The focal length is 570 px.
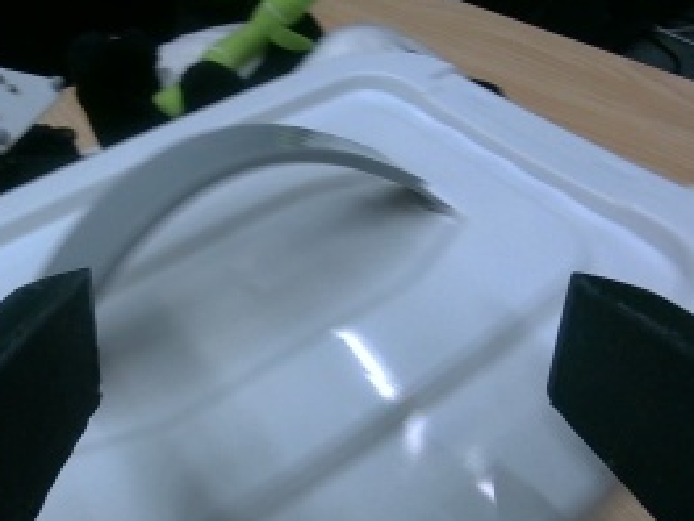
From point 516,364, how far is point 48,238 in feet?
0.48

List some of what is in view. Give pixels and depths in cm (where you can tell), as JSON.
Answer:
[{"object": "lid", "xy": [448, 159], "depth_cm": 19.2}, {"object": "handle", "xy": [237, 169]}]

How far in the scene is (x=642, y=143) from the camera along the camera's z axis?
16.26 inches

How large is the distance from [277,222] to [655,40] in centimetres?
199.9

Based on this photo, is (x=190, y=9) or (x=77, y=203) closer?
(x=77, y=203)

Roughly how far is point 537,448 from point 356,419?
3.7 cm

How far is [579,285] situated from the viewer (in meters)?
0.09

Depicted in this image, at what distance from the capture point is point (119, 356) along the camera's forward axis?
13.7 cm

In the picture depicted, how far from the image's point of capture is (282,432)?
0.13 metres

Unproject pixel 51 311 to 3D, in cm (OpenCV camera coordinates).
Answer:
(-3.9, 0.7, 7.0)

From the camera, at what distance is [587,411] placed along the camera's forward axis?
87 millimetres

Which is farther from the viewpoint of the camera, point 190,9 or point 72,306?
point 190,9

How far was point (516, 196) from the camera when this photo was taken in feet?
0.59

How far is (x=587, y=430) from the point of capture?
8.7 centimetres

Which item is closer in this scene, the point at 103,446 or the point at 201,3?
the point at 103,446

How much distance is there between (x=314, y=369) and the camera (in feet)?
0.45

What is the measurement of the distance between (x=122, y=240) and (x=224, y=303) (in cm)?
3.5

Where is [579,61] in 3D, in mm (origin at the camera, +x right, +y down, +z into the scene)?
(184, -159, 492)
